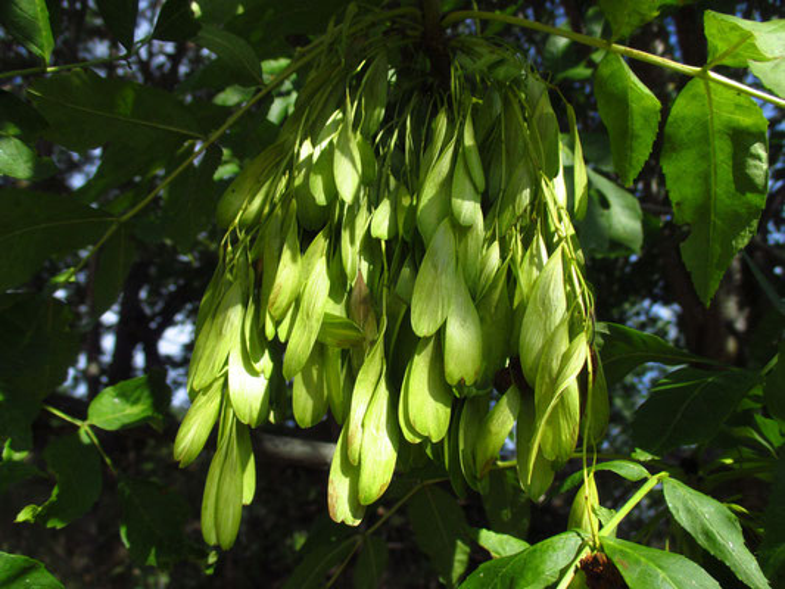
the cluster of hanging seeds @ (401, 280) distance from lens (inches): 10.0
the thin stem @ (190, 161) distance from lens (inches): 13.0
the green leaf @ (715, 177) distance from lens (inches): 11.1
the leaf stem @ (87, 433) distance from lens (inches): 13.6
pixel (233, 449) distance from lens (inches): 9.9
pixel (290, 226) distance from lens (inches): 10.4
